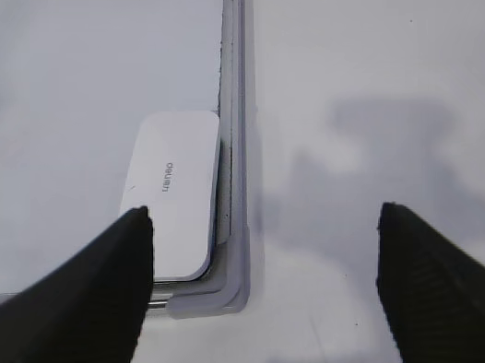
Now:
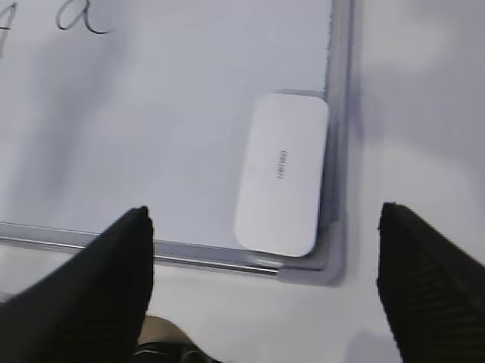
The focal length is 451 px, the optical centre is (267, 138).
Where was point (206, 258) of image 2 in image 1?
hidden
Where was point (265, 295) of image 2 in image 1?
[152, 335]
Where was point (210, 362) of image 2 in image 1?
out of view
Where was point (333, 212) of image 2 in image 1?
[230, 228]
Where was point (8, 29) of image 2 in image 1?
out of view
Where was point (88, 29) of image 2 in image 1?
out of view
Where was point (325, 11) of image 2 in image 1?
[215, 39]
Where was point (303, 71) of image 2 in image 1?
[194, 92]
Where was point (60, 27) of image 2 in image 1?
out of view
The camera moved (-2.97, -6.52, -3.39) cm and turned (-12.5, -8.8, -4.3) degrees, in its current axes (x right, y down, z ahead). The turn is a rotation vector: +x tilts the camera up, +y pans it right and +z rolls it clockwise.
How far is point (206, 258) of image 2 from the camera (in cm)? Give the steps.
In image 1: hidden, so can't triangulate
Depth by eye ≈ 35.4 cm
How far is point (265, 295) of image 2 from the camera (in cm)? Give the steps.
In image 1: (152, 335)
Lens distortion: small
With the camera's turn undone = (152, 335) rotated by (12.5, 8.8, 4.3) degrees = (219, 217)
Parallax in y = 217 − 295 = -78 px
Pixels from centre = 217 − 138 = 79 px
Depth = (focal length × move down − pixels from centre × move ahead) ÷ parallax = (451 × (-6.52) − 79 × (-3.39)) ÷ (-78) = (-2940.52 − (-267.81)) ÷ (-78) = -2672.71 ÷ (-78) = 34.3 cm
